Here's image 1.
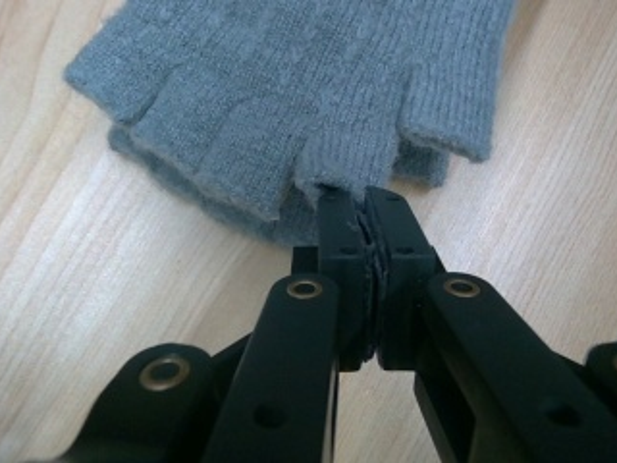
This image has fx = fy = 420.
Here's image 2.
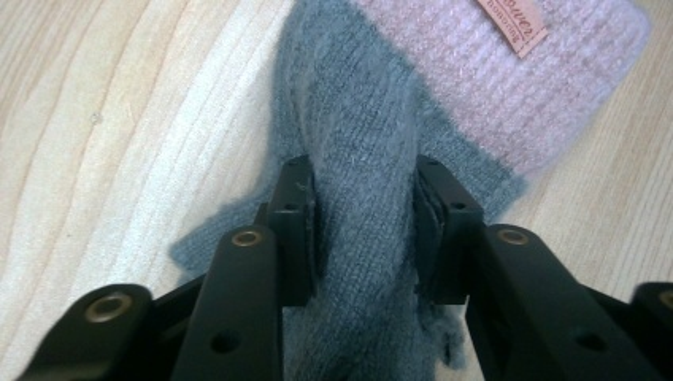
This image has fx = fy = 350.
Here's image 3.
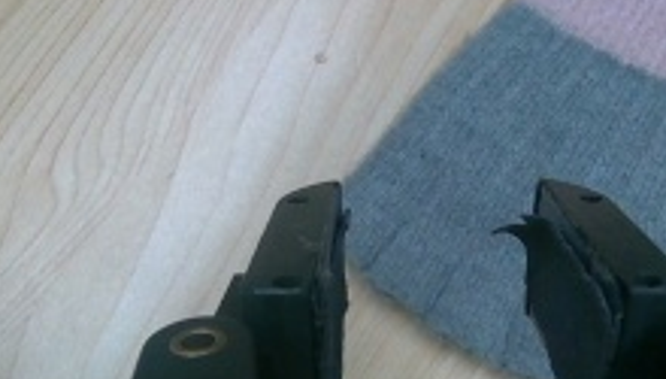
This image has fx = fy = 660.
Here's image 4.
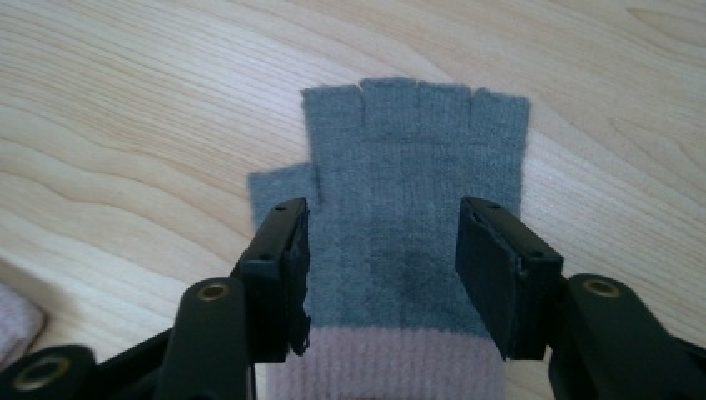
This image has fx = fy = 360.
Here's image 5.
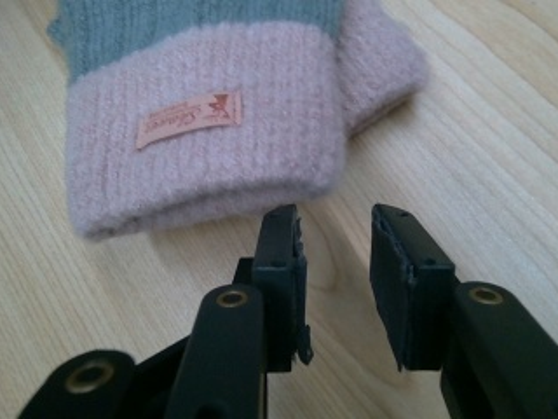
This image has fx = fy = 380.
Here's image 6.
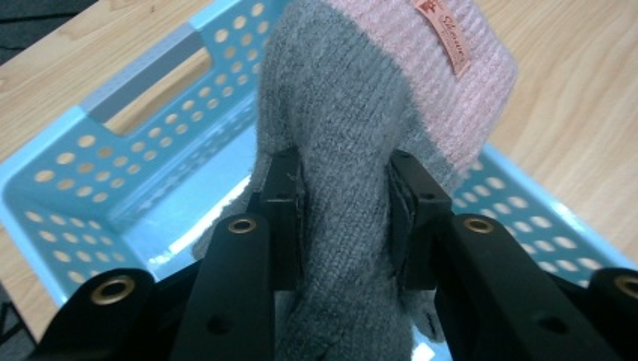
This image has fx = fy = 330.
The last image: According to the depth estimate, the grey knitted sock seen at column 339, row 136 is 10 cm from the camera.
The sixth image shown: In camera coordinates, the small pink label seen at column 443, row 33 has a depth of 11 cm.
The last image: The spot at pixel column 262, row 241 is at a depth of 7 cm.
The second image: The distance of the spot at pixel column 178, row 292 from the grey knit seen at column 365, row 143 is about 6 cm.
